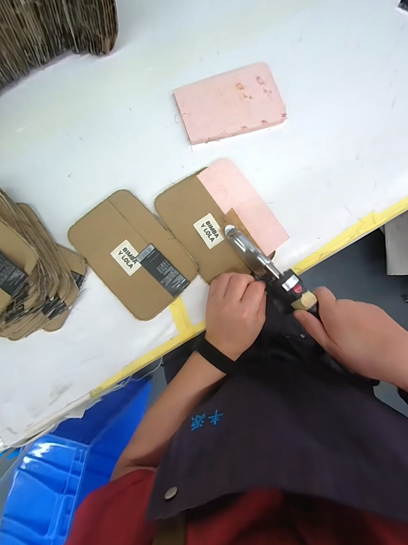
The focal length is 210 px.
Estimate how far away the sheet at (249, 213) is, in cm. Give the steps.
Edges: (210, 165), (277, 248)
Actual size ≈ 18.0 cm
Apparent size = sqrt((277 - 210)^2 + (248 - 165)^2) = 107 px
Distance = focal length * actual size / apparent size = 210 * 18.0 / 107 = 35.3 cm
